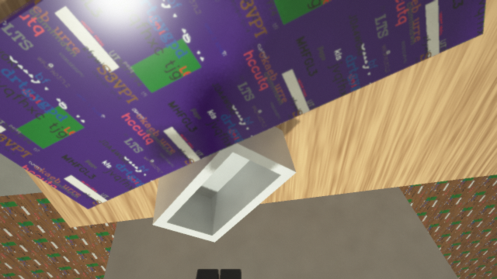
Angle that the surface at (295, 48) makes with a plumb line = 90 degrees
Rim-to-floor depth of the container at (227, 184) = 3.0 cm
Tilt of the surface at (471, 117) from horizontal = 0 degrees
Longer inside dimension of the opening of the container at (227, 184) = 6.8 cm
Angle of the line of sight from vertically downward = 42 degrees
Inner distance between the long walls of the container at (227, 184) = 3.3 cm
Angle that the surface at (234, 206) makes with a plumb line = 0 degrees
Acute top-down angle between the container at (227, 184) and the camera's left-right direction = 52 degrees
